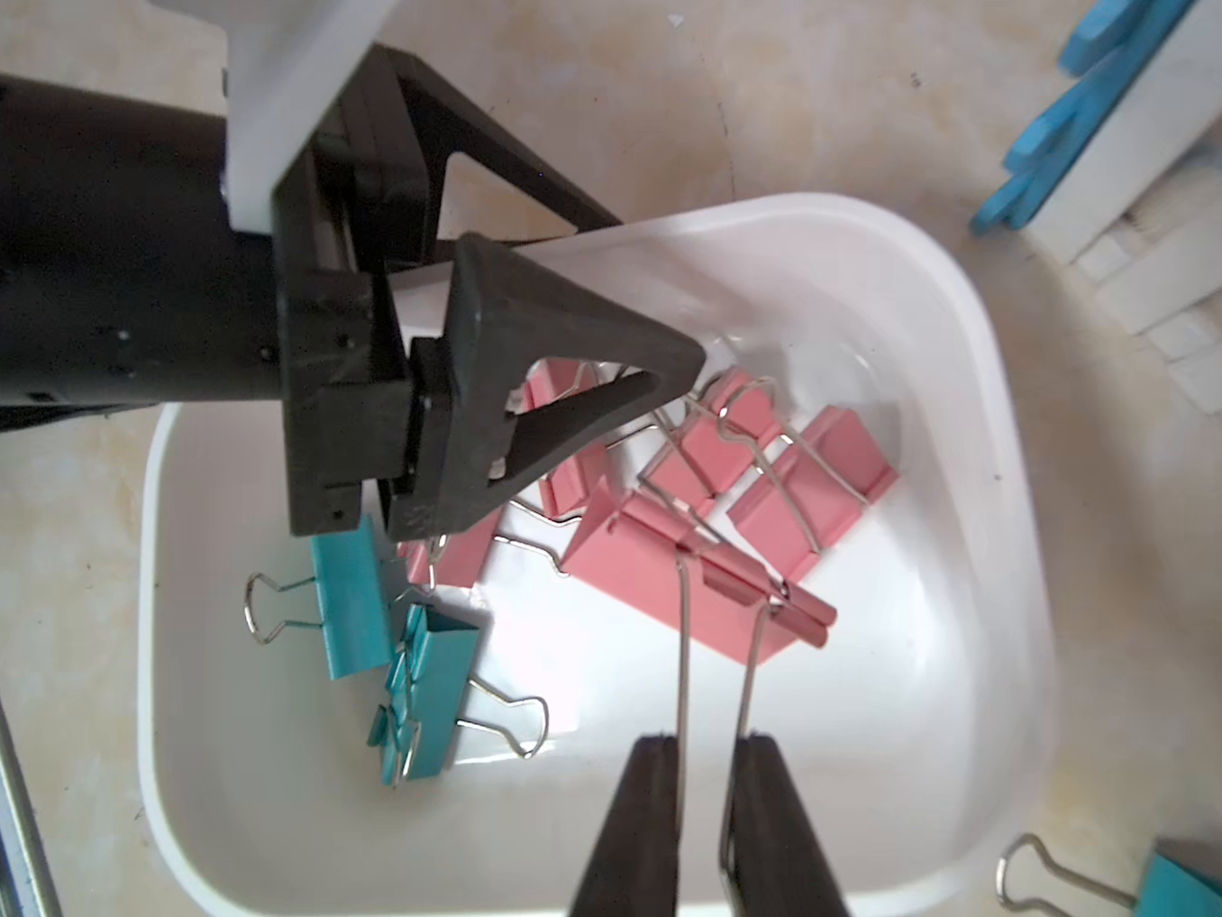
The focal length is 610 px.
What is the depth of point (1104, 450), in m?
0.200
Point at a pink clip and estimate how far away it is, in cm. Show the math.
Position in the image: (793, 514)
Opposite edges: (780, 456), (852, 527)
Size in the image = sqrt((852 - 780)**2 + (527 - 456)**2) = 101 px
Physical size ~ 3.2 cm
Distance = focal length * physical size / size in the image = 610 * 3.2 / 101 = 19.3 cm
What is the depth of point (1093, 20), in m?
0.125
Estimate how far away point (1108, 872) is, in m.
0.184
